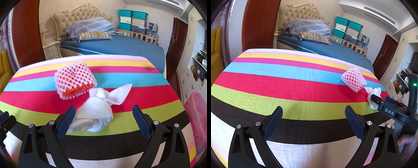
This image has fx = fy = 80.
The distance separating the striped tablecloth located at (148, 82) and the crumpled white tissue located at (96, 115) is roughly 193 millimeters.
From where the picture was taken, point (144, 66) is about 293 millimeters away.
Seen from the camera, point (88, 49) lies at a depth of 1010 millimeters.
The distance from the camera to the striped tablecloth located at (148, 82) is 218 millimeters.
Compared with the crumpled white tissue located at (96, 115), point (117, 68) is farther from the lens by 162 millimeters.
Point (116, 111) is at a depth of 151 millimeters.
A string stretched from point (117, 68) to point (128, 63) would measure 69 millimeters.
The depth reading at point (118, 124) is 131 millimeters.
